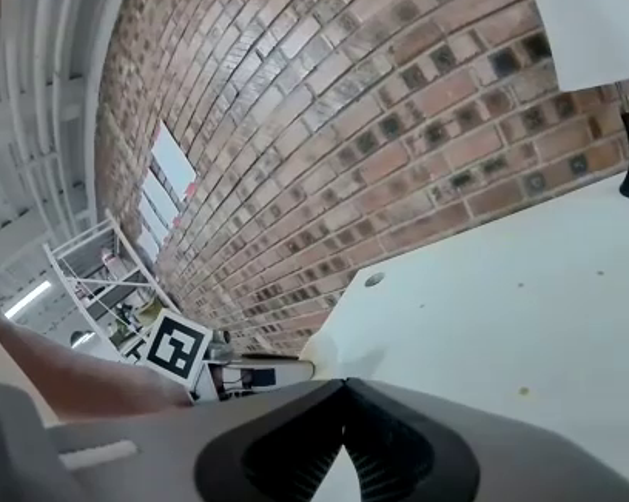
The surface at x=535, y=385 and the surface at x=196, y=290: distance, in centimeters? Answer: 164.6 centimeters.
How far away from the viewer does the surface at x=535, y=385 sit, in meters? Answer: 0.133 meters.
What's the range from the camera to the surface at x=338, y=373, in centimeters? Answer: 34.2 centimeters.
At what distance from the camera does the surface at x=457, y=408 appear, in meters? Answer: 0.064 meters.
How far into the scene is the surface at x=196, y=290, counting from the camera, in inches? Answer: 57.2 inches.
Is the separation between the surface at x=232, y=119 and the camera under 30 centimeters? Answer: No.
